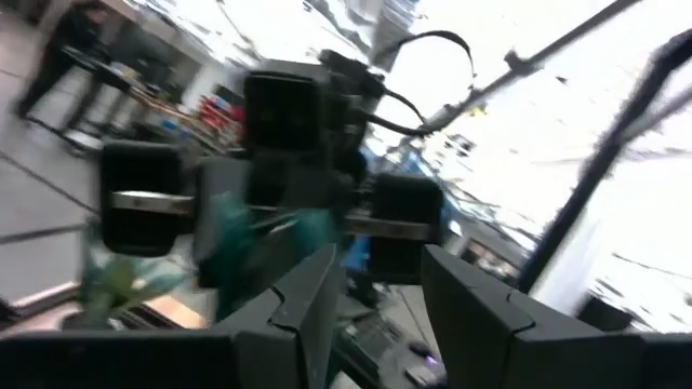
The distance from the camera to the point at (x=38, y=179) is 89 inches.
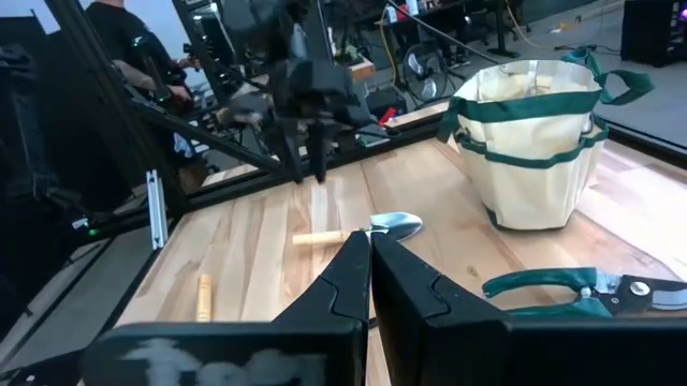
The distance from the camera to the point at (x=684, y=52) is 102 inches.
